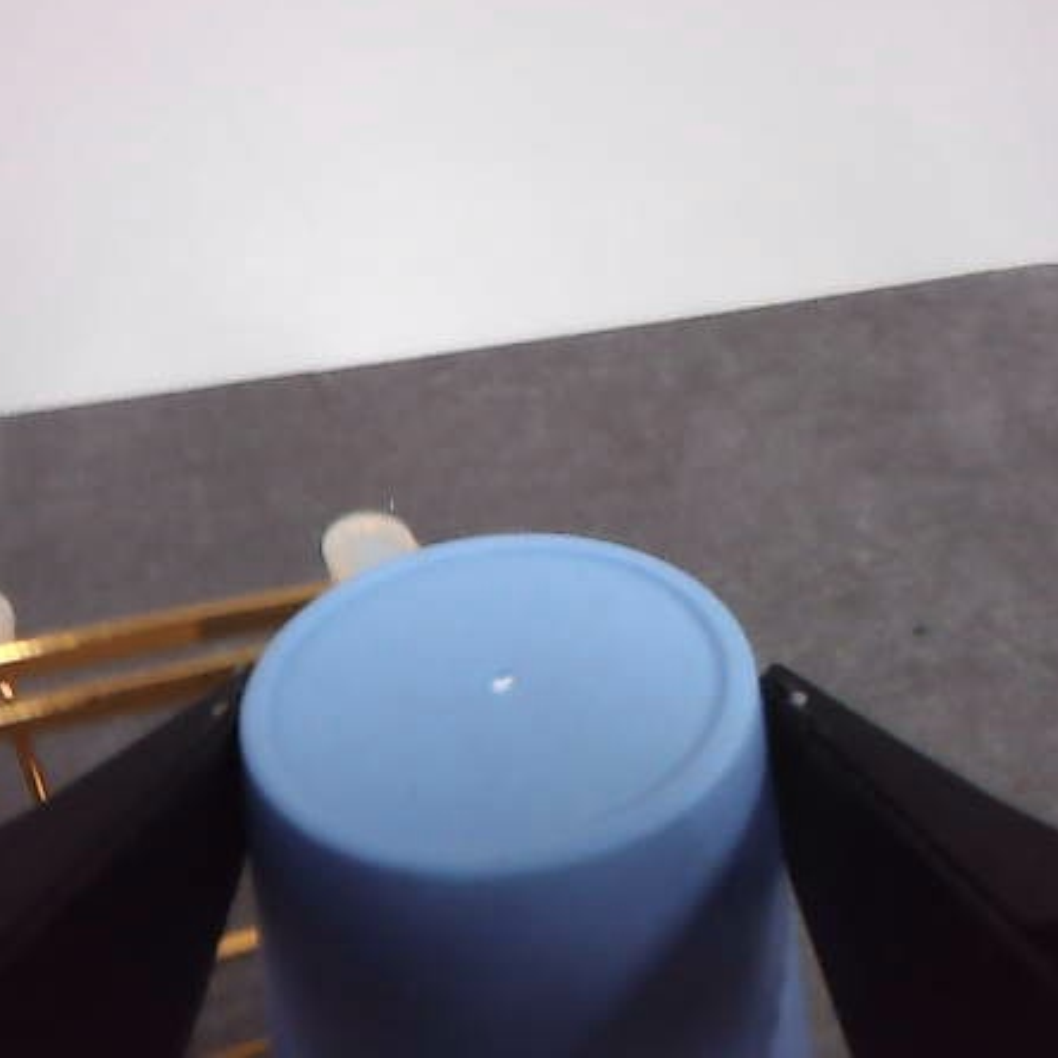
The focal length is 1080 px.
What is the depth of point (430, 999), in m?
0.10
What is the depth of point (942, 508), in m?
0.50
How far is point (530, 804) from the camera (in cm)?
9.8
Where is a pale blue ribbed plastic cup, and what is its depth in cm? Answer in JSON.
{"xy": [518, 837], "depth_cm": 9.5}
